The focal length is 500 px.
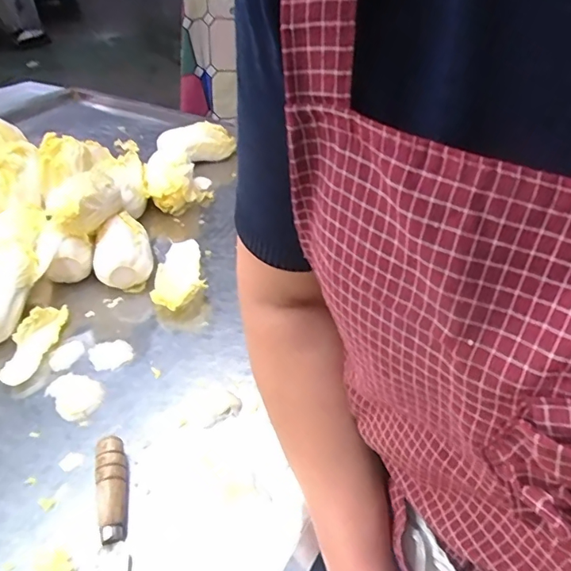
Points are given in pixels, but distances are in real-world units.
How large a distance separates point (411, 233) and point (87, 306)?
0.56m

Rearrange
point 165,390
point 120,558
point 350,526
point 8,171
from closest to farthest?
point 350,526, point 120,558, point 165,390, point 8,171

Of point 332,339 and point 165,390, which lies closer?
point 332,339

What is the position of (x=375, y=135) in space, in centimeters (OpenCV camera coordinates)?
(3.3, -5.5, 18.1)

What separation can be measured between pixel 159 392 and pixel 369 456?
0.948ft

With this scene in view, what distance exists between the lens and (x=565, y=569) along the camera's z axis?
0.22m

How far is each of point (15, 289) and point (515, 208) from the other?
61.5 cm

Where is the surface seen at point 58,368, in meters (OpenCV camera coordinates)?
(-0.263, 0.096, 0.575)

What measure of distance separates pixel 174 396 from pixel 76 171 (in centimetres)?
36.7

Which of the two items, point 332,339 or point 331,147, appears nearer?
point 331,147

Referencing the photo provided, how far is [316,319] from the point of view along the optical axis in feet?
1.16

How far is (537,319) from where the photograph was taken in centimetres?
16.9

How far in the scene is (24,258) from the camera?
25.29 inches

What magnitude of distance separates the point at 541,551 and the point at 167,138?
837mm

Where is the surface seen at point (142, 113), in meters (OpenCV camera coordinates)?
(-0.326, -0.391, 1.132)

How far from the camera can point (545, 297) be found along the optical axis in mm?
167

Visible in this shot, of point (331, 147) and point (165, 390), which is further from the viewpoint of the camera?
point (165, 390)

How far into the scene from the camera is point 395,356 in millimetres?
220

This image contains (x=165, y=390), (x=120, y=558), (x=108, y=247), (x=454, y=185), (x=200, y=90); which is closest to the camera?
(x=454, y=185)

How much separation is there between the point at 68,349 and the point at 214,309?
0.591 feet

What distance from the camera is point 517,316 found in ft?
0.57

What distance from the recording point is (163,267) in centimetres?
68.9

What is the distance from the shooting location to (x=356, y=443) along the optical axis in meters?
0.35
